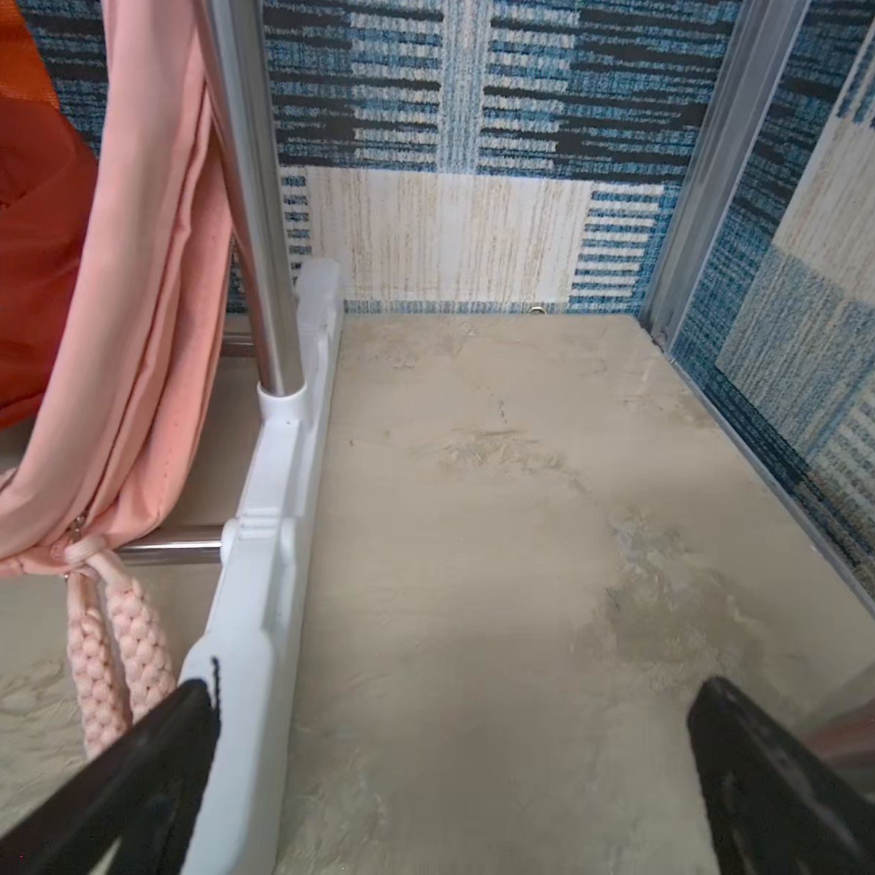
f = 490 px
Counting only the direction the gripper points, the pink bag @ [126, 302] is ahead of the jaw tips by 4.5 inches.
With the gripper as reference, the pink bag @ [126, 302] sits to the left.
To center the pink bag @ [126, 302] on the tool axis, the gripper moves 4.7 inches left and 1.9 inches up.
